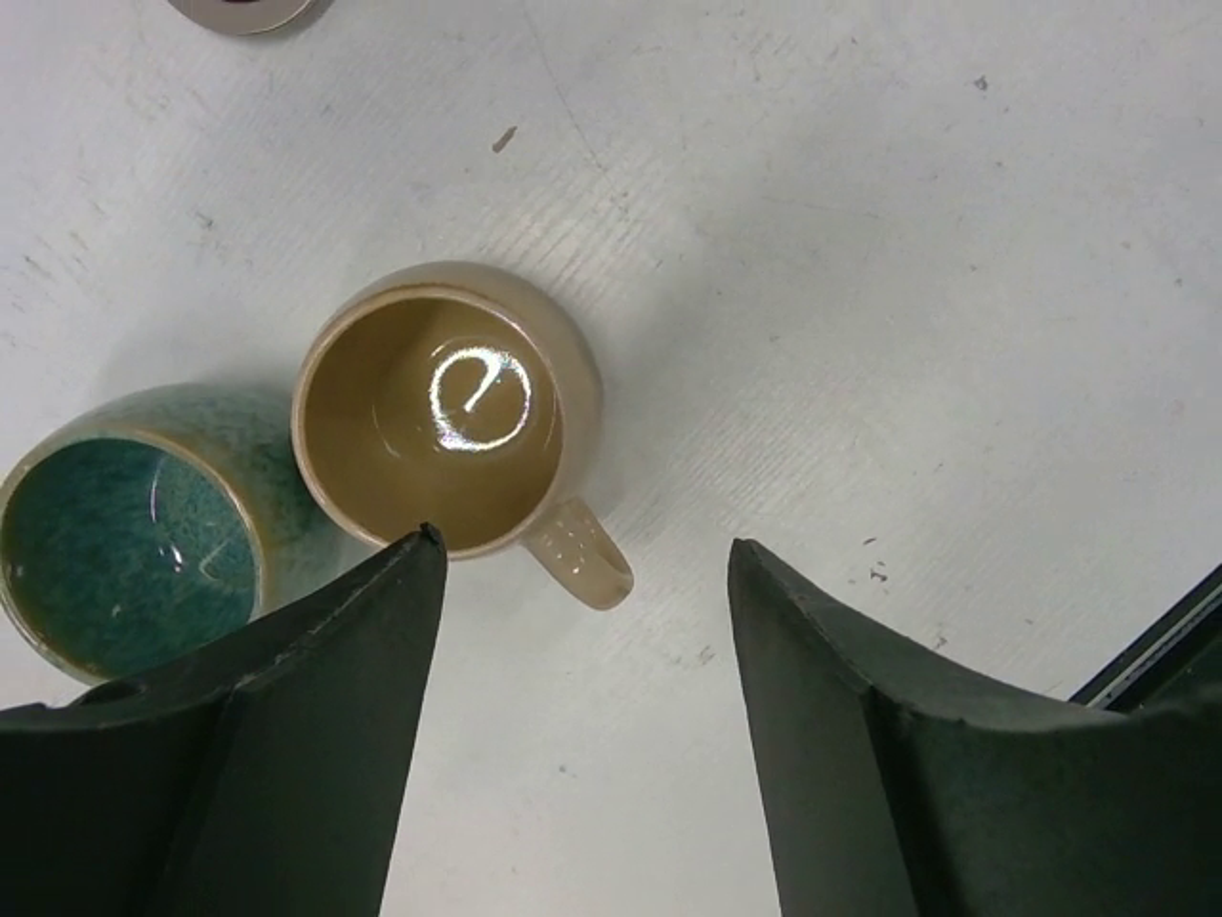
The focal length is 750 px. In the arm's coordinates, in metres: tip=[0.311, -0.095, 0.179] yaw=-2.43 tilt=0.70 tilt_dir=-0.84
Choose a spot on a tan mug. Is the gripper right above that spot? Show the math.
Tan mug: pixel (447, 400)
Going straight down, the gripper lands at: (606, 436)
Offset right in the image ≈ -0.064 m
Offset up in the image ≈ 0.014 m
Image right, in the arm's axes = (cos(yaw), sin(yaw)) = (cos(-2.43), sin(-2.43)) = (-0.757, -0.653)
Image up, in the arm's axes = (-sin(yaw), cos(yaw)) = (0.653, -0.757)
Move = offset right × image right + offset up × image up = -0.064 × (-0.757, -0.653) + 0.014 × (0.653, -0.757) = (0.058, 0.031) m
Target = tip + move = (0.311, -0.095) + (0.058, 0.031) = (0.369, -0.064) m
Distance to move = √(0.058² + 0.031²) = 0.066 m
Lined up (within 0.02 m)? 0.066 ≥ 0.02, so no
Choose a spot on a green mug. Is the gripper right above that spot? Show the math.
Green mug: pixel (163, 524)
Going straight down, the gripper lands at: (606, 436)
Offset right in the image ≈ -0.185 m
Offset up in the image ≈ -0.038 m
Image right, in the arm's axes = (cos(yaw), sin(yaw)) = (cos(-2.43), sin(-2.43)) = (-0.757, -0.653)
Image up, in the arm's axes = (-sin(yaw), cos(yaw)) = (0.653, -0.757)
Move = offset right × image right + offset up × image up = -0.185 × (-0.757, -0.653) + (-0.038) × (0.653, -0.757) = (0.115, 0.150) m
Target = tip + move = (0.311, -0.095) + (0.115, 0.150) = (0.426, 0.055) m
Distance to move = √(0.115² + 0.150²) = 0.189 m
Lined up (within 0.02 m)? 0.189 ≥ 0.02, so no
